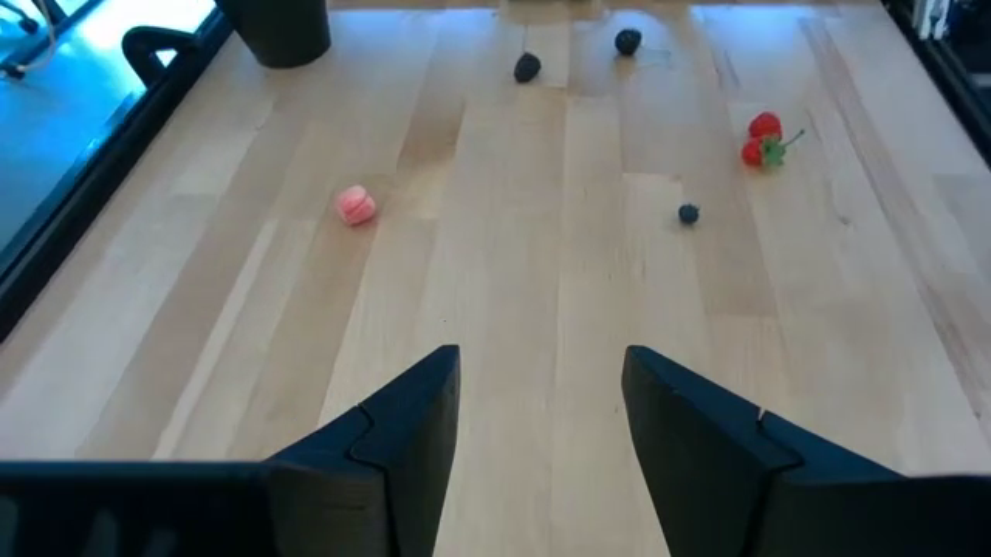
- fingertips to the red strawberry at (765,124) (centimeters; count right and down and forward as positive): +20.3, -3.9, +32.6
- distance from fingertips to the dark berry at (528,64) (centimeters): 43.3
